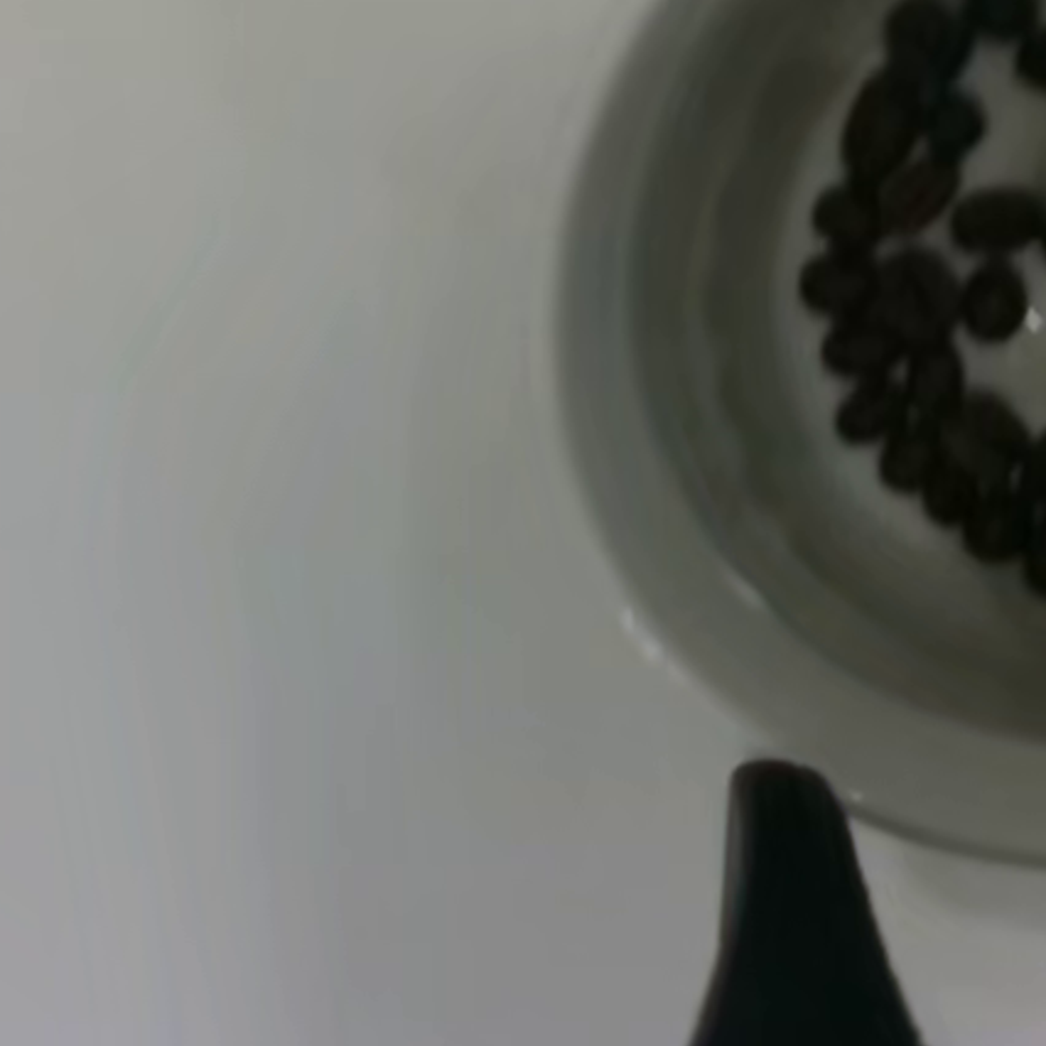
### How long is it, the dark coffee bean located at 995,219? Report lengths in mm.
12mm

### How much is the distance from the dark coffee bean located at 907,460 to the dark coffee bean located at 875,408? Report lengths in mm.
8mm

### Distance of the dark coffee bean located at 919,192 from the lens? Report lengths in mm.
201mm

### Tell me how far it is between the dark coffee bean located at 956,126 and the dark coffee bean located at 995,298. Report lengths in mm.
23mm

